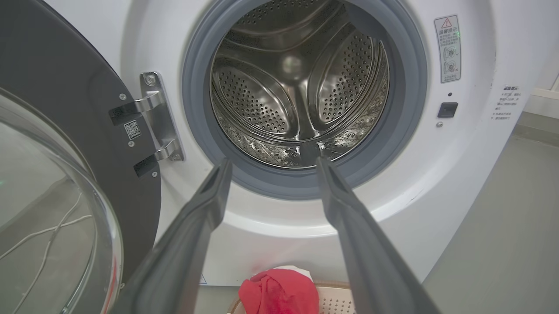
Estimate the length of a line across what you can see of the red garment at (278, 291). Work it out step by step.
Real span ~ 15.0 cm
Opposite edges: (239, 291), (317, 291)
Span in pixels = 317 - 239 = 78 px
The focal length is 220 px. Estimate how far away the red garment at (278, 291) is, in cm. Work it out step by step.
Depth = focal length * real span / span in pixels = 220 * 15.0 / 78 = 42.3 cm
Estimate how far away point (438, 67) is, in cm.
27.0
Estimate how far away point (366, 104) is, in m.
0.675
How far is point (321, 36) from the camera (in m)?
0.593
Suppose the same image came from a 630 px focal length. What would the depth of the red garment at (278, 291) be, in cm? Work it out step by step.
Depth = focal length * real span / span in pixels = 630 * 15.0 / 78 = 121.2 cm
